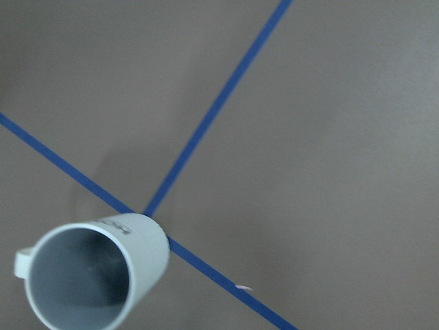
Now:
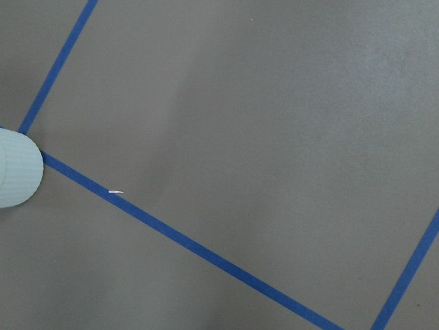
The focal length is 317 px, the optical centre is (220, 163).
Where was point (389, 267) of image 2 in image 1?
out of view
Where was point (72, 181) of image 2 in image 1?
[198, 271]
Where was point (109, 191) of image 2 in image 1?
[236, 285]
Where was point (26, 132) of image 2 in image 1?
[152, 215]
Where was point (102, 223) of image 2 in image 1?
[228, 319]
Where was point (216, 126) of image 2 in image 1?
[357, 232]
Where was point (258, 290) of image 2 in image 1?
out of view
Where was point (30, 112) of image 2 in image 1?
[157, 194]
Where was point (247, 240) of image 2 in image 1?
out of view
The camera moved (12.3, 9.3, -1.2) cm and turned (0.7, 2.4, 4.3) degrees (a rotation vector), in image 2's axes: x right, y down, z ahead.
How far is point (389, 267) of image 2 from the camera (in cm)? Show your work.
Match in image 1: out of view, so can't triangulate
Depth ≈ 28.6 cm
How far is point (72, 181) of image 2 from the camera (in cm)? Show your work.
Match in image 1: (198, 271)
Lens distortion: small
With the camera's turn undone = (198, 271) rotated by (-0.7, -2.4, -4.3) degrees = (193, 278)
Parallax in x = 193 - 72 = 121 px
Pixels from centre = 193 - 220 = -27 px
Depth = (focal length × move right - pixels from centre × move ahead) / parallax = (317 × 12.3 - (-27) × (-1.2)) / 121 = (3899.1 - 32.4) / 121 = 3866.7 / 121 = 32.0 cm
